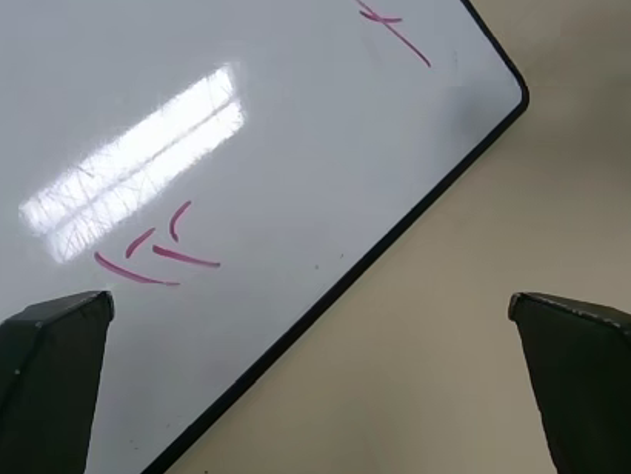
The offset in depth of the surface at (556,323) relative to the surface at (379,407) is -10.5 cm.
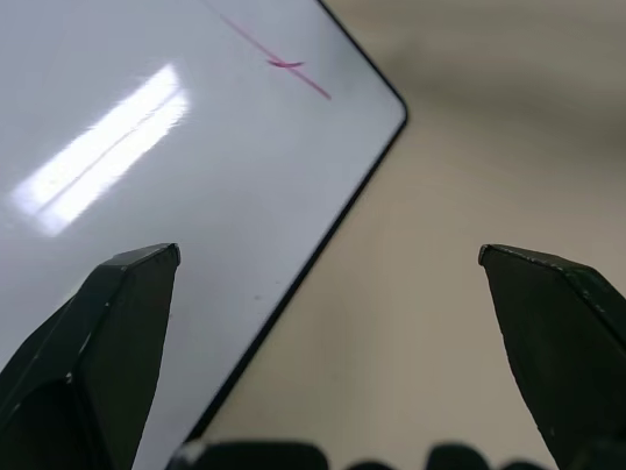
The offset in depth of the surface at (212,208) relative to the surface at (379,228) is -4.6 cm.
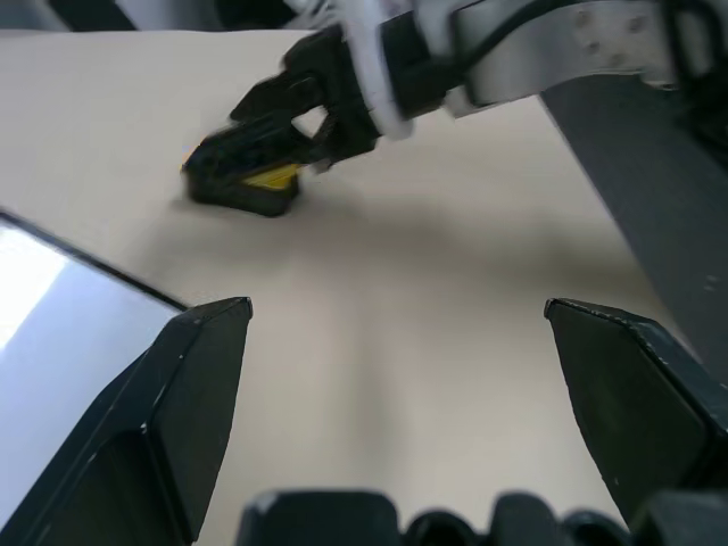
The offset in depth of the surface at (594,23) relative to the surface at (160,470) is 12.0 cm.
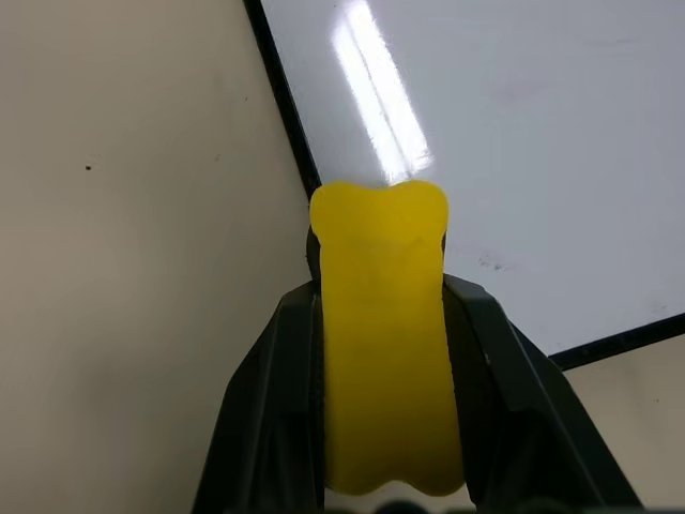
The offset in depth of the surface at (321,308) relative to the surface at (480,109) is -3.7 cm.
